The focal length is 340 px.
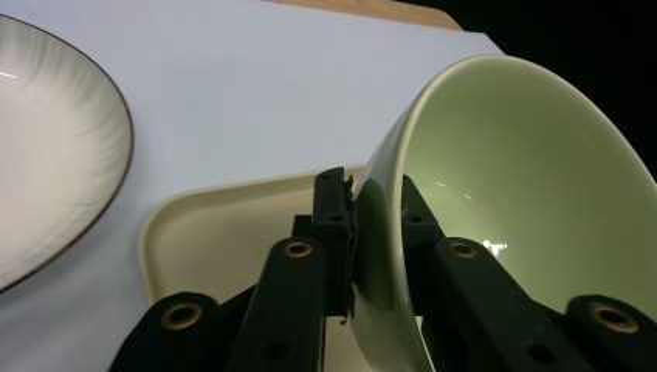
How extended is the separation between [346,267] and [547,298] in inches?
5.42

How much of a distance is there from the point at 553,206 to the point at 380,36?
325 mm

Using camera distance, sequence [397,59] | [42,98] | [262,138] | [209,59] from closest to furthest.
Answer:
[42,98] < [262,138] < [209,59] < [397,59]

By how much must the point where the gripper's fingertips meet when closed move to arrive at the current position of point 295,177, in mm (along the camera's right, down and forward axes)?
(-32, -12, 110)

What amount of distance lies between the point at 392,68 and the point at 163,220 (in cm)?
30.4

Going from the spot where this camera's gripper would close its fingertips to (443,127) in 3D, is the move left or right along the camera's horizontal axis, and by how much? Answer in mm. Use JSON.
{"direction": "right", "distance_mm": 44}

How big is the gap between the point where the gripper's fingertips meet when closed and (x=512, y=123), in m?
0.096

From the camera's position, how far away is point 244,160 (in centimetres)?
23.2

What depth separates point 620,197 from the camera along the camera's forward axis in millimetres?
138

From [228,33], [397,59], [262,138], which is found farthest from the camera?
[397,59]

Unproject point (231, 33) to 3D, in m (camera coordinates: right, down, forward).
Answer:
(-0.087, -0.139, 0.306)

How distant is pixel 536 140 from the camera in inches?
6.31

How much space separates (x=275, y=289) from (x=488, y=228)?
15.5 centimetres

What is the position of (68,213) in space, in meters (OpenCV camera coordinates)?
(-0.123, 0.013, 0.159)

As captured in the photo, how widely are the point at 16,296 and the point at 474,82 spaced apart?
21.2cm

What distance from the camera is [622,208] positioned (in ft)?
0.452

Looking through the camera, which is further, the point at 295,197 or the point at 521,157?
the point at 295,197

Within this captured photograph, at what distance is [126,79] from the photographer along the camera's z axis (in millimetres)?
229

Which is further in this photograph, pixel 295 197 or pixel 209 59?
pixel 209 59

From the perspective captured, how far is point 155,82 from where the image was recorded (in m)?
0.239

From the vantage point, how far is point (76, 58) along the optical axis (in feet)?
0.620

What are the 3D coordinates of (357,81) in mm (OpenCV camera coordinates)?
(31, -106, 342)

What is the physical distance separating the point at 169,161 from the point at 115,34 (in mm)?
122

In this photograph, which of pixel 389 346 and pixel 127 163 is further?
pixel 127 163

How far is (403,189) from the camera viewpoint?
9.6cm

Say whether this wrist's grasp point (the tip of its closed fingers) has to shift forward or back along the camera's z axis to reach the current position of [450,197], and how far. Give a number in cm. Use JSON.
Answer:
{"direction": "forward", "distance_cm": 6.8}

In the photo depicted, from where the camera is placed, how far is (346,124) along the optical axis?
0.297 metres
